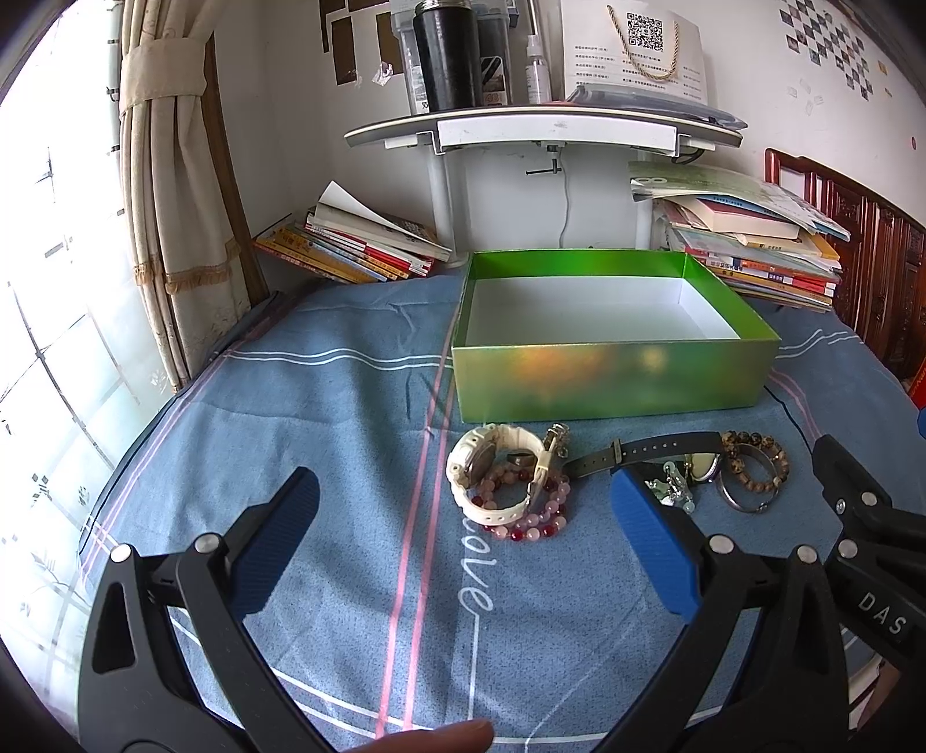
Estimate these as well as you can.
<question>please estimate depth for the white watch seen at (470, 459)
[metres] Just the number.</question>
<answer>0.212</answer>
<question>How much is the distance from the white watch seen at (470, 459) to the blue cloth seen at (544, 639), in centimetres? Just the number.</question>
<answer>11.7</answer>
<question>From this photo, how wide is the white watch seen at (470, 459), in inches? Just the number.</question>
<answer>2.3</answer>
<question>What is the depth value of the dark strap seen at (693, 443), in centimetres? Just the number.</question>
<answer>19.3</answer>
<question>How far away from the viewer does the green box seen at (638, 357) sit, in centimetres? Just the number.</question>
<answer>22.9</answer>
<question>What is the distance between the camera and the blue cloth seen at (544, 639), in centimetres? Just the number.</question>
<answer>14.4</answer>
